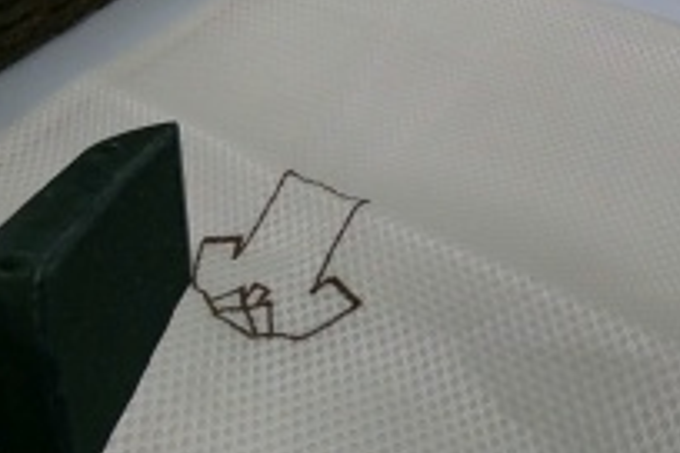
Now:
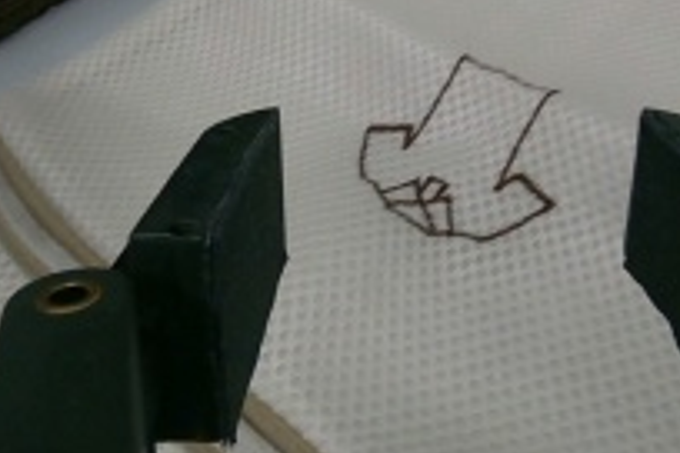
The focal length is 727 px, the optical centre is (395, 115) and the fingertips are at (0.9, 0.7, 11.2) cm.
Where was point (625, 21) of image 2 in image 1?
[433, 131]
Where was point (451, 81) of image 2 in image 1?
[277, 194]
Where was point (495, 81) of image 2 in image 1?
[313, 193]
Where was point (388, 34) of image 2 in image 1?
[222, 152]
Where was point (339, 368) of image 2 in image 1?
out of view
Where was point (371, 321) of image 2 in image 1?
[195, 421]
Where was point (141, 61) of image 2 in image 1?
out of view
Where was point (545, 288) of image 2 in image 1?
[350, 379]
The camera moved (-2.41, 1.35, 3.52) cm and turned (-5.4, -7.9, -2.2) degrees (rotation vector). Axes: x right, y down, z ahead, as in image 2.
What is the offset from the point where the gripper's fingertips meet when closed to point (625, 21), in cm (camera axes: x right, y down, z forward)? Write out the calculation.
In image 1: (433, 131)
Lens distortion: small
Corrected for the turn = (433, 131) rotated by (5.4, 7.9, 2.2) degrees = (536, 65)
Shift in x = 536 - 625 = -89 px
Pixels from centre = 536 - 395 = 141 px
Depth = (focal length · move right - pixels from centre · move ahead) / shift = (727 · (-2.41) - 141 · 3.52) / (-89) = (-1752.07 - 496.32) / (-89) = -2248.39 / (-89) = 25.3 cm
Right of the camera = (x - centre x) · depth / focal length = (625 - 395) · 25.3 / 727 = 8.0 cm
Down from the camera = (y - centre y) · depth / focal length = (21 - 115) · 25.3 / 727 = -3.3 cm
From the fingertips = (right, down, depth) - fingertips = (8.0, -3.3, 25.3) - (0.9, 0.7, 11.2) = (7.1, -4.0, 14.1) cm
Between the fingers? no
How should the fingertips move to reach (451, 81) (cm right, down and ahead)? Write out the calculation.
In image 1: (277, 194)
Lens distortion: small
Corrected for the turn = (277, 194) rotated by (5.4, 7.9, 2.2) degrees = (377, 122)
Shift in x = 377 - 451 = -74 px
Pixels from centre = 377 - 395 = -18 px
Depth = (focal length · move right - pixels from centre · move ahead) / shift = (727 · (-2.41) - (-18) · 3.52) / (-74) = (-1752.07 - (-63.36)) / (-74) = -1688.71 / (-74) = 22.8 cm
Right of the camera = (x - centre x) · depth / focal length = (451 - 395) · 22.8 / 727 = 1.8 cm
Down from the camera = (y - centre y) · depth / focal length = (81 - 115) · 22.8 / 727 = -1.1 cm
From the fingertips = (right, down, depth) - fingertips = (1.8, -1.1, 22.8) - (0.9, 0.7, 11.2) = (0.9, -1.8, 11.6) cm
Between the fingers? no
